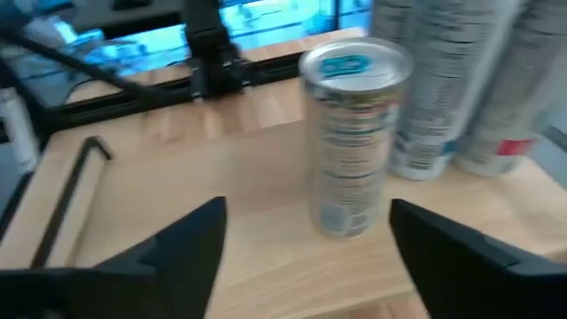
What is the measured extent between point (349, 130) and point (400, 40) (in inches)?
4.47

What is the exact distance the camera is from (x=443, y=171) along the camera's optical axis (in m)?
0.256

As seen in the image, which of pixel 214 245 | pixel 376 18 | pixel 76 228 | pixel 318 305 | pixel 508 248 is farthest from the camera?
pixel 76 228

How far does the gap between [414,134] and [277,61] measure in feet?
1.747

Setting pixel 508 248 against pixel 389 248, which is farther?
pixel 389 248

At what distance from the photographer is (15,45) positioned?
1.569ft

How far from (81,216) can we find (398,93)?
0.890 feet

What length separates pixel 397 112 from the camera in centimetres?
14.8

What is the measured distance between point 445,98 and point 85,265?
293 mm

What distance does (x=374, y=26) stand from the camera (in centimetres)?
21.9

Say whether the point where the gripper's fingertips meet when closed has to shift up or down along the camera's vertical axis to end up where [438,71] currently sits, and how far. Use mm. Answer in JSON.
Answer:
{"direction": "up", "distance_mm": 72}

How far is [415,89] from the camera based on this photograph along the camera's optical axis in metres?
0.190

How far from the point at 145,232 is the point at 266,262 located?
10.9 cm

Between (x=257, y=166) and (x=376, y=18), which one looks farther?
(x=257, y=166)

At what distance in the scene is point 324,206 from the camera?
20.0 cm

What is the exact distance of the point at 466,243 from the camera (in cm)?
7.0

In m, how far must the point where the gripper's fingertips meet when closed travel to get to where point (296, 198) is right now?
0.145

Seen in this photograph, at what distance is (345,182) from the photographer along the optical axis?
171 millimetres

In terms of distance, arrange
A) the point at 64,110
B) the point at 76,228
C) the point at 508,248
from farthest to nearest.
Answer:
the point at 64,110 → the point at 76,228 → the point at 508,248

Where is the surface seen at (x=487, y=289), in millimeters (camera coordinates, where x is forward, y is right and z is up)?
(62, 43, -28)

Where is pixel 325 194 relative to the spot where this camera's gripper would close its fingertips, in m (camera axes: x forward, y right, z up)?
(0.079, 0.013, -0.004)

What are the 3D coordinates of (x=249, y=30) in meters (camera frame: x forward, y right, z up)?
(2.800, -0.389, 1.261)

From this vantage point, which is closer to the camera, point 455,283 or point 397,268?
point 455,283

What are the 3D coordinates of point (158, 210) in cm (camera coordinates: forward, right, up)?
(25.7, -11.8, -4.6)

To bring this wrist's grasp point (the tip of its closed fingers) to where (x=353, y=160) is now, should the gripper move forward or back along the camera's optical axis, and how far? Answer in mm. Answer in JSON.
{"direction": "forward", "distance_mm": 48}

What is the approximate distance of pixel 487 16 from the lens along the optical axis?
5.69 inches

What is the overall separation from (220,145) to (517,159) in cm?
26.9
